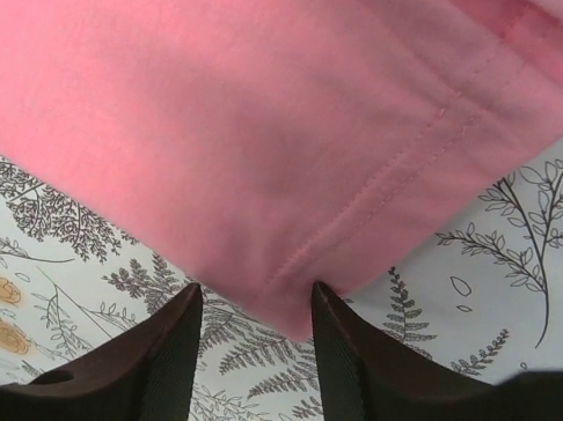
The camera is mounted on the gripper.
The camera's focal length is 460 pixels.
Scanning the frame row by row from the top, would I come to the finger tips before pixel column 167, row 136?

no

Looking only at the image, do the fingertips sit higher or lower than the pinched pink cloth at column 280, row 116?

lower

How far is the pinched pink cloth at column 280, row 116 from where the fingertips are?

approx. 2.4in

